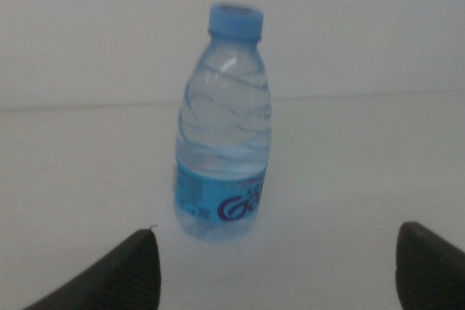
From the tips of the fingers, how far is it to the bottle at (x=222, y=129), in meters? Roughly is fine. 0.13
